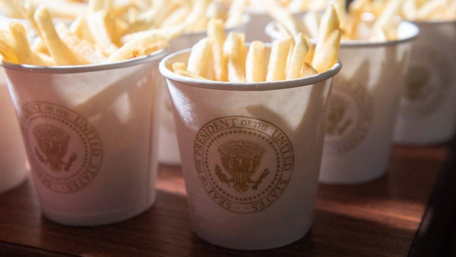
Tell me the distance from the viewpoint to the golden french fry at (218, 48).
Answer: That's 15.0 inches.
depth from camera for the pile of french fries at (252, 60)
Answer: Around 14.4 inches.
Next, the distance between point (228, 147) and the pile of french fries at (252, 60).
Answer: Roughly 1.7 inches in a straight line.
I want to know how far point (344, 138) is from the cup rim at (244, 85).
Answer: 4.5 inches
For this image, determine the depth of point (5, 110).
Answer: That's 16.9 inches.
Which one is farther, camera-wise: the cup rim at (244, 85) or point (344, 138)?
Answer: The more distant is point (344, 138).
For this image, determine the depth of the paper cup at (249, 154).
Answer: The depth is 13.7 inches.
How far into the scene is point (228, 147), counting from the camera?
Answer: Somewhere near 13.8 inches.
